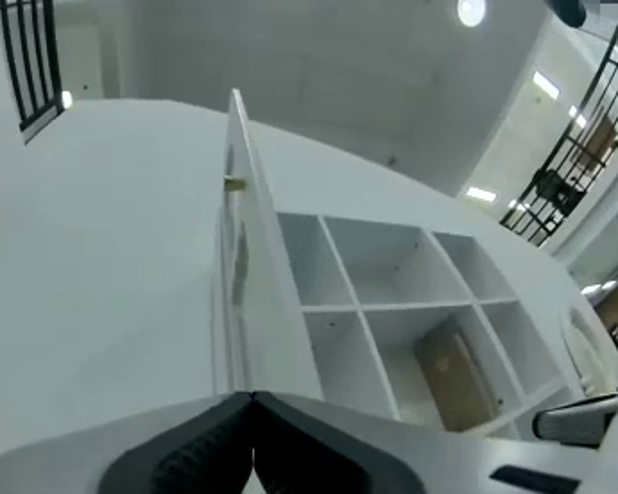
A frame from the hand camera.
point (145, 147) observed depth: 4 ft
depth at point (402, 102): 17 ft
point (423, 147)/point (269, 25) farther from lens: Point (423, 147)
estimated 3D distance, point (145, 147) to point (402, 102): 18 ft
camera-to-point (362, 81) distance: 16 ft
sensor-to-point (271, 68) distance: 14 ft
